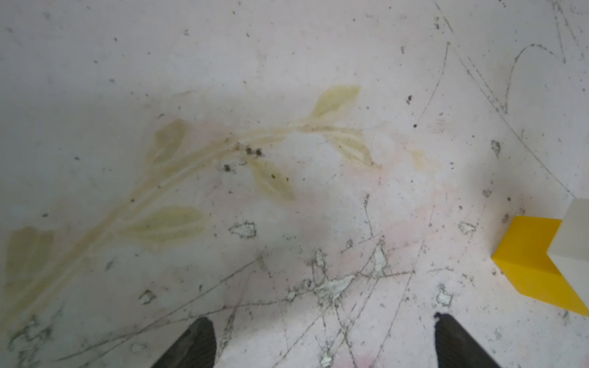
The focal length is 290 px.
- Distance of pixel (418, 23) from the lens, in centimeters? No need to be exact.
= 15
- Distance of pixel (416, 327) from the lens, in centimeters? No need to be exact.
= 15
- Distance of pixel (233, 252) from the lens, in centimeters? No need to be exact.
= 13
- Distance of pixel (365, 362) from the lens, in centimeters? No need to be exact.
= 14
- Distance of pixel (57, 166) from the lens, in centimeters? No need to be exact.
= 11
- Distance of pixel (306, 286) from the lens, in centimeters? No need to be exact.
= 13
